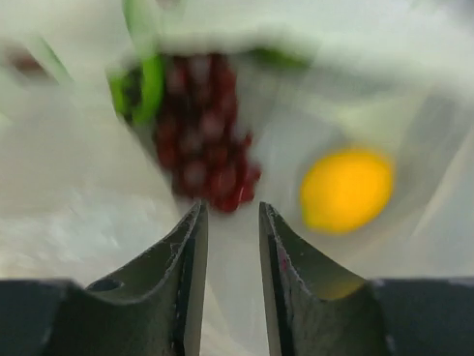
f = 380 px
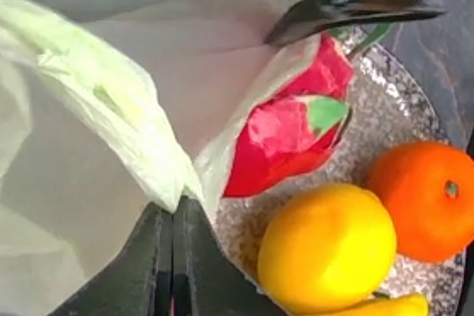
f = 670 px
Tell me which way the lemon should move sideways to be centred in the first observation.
Left
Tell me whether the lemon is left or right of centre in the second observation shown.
Right
